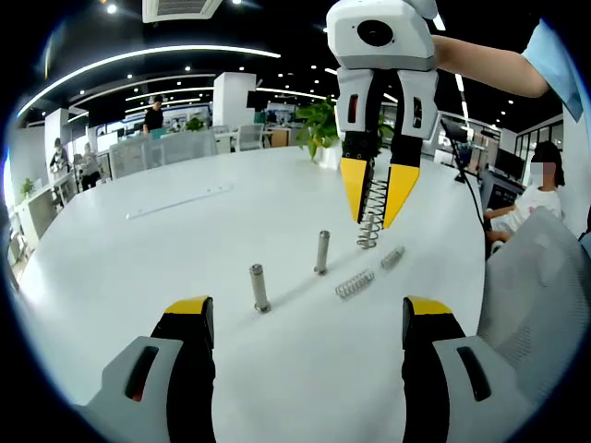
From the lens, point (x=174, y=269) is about 21 cm away.
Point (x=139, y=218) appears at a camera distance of 33 cm.
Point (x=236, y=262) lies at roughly 25 cm from the camera.
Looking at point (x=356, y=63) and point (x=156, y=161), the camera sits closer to point (x=356, y=63).
